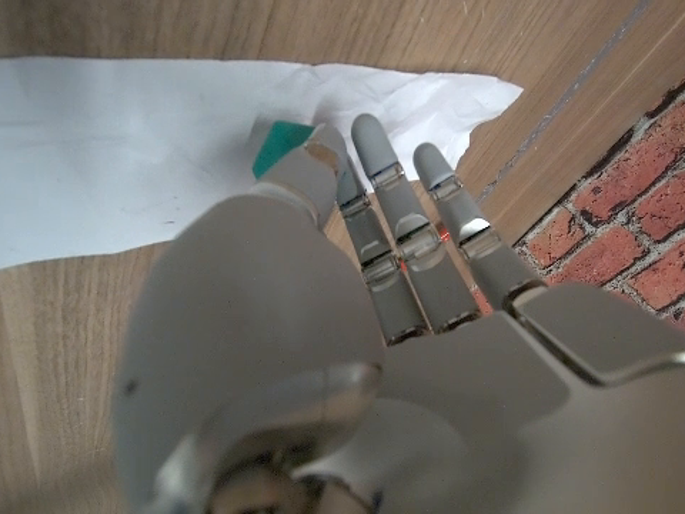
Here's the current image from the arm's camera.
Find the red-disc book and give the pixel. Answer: Not in this picture
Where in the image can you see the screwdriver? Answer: No screwdriver visible
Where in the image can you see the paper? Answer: (94, 157)
